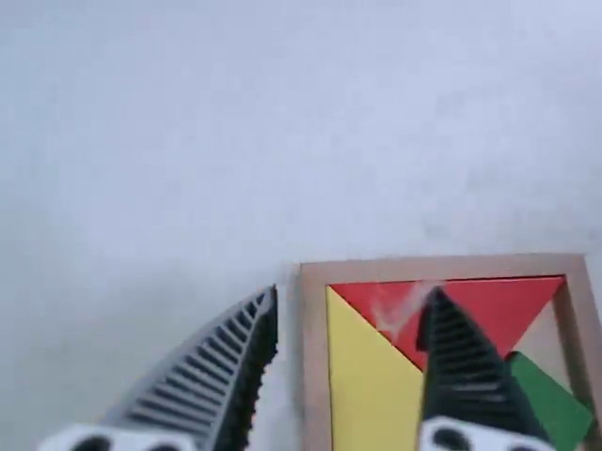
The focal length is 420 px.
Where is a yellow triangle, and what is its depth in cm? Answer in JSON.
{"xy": [374, 381], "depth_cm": 16.0}
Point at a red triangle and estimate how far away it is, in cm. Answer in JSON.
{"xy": [504, 305], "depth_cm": 16.8}
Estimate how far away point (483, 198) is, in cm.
19.1
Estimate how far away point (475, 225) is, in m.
0.19
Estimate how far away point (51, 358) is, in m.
0.17
